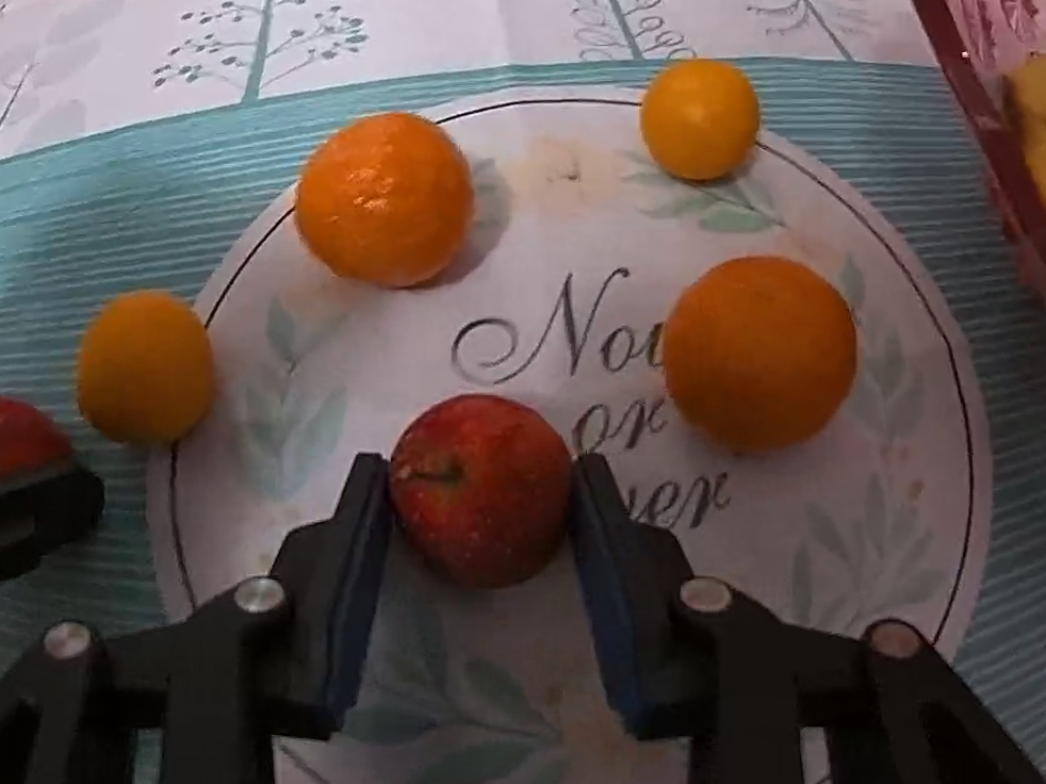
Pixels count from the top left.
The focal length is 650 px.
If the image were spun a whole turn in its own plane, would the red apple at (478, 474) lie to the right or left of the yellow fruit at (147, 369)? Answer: right
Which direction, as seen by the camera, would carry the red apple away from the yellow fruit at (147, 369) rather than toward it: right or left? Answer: right
